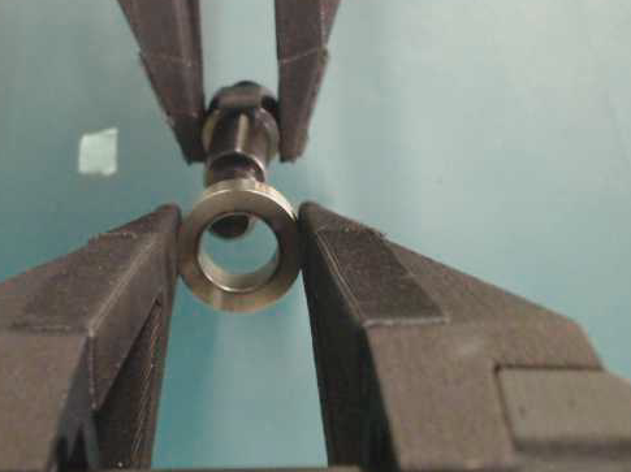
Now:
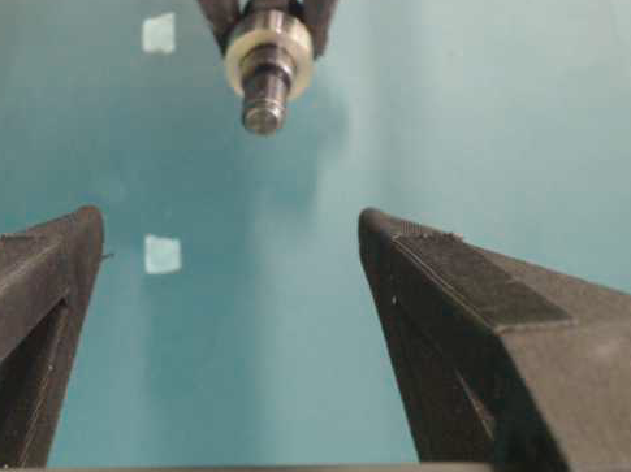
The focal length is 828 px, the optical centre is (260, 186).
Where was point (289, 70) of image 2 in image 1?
moved
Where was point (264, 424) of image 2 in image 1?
out of view
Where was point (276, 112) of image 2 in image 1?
moved
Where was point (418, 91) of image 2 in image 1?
[415, 207]
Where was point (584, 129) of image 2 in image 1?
[618, 255]
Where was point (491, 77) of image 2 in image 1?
[503, 190]
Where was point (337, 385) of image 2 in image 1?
out of view
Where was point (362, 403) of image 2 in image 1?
out of view
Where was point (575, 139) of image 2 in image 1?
[608, 268]
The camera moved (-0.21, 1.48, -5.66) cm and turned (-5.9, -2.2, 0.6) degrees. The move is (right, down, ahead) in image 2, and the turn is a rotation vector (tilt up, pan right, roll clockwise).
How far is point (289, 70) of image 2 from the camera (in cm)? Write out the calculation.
Same point in image 1: it moved, so can't triangulate
Estimated depth ~ 18.1 cm
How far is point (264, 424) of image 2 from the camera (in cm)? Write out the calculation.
Same point in image 1: out of view, so can't triangulate
Estimated depth ~ 24.8 cm
